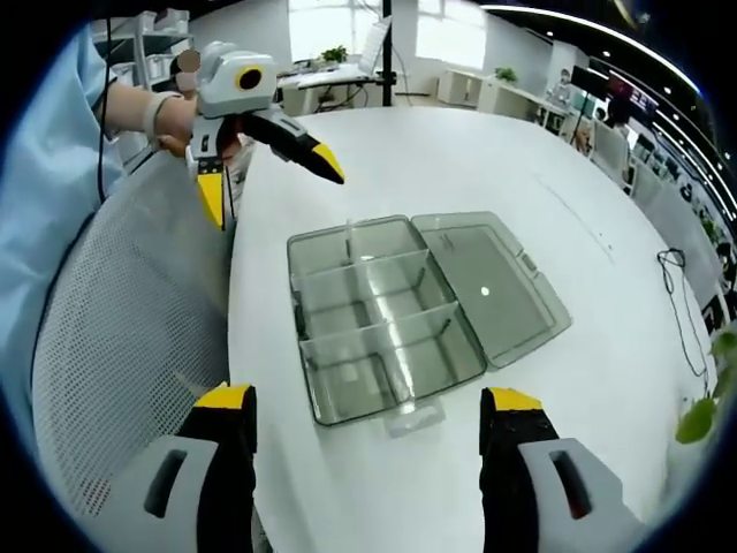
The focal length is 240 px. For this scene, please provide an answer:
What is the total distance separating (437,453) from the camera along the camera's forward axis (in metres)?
0.144

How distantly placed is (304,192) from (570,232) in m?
0.429

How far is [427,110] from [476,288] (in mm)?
729

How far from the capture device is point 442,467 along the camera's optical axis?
0.137 m

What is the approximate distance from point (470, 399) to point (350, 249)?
0.576ft

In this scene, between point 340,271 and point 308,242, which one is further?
point 308,242

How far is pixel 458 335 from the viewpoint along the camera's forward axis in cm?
17.1

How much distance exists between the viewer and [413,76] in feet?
10.644

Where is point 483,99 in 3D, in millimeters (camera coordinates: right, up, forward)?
(1686, 2693, 2568)

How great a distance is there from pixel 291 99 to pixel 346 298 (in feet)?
8.912

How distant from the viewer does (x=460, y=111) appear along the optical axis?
0.674 metres

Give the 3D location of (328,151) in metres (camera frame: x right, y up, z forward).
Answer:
(-0.041, 0.132, 0.220)

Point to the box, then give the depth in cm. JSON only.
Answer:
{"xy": [392, 324], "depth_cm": 15.9}

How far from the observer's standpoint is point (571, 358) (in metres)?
0.178

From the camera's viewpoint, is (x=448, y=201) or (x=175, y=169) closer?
(x=175, y=169)

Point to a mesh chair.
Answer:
(139, 324)

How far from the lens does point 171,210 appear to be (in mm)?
206

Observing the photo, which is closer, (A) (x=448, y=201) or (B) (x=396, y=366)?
(B) (x=396, y=366)

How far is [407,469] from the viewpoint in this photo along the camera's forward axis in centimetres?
13.8
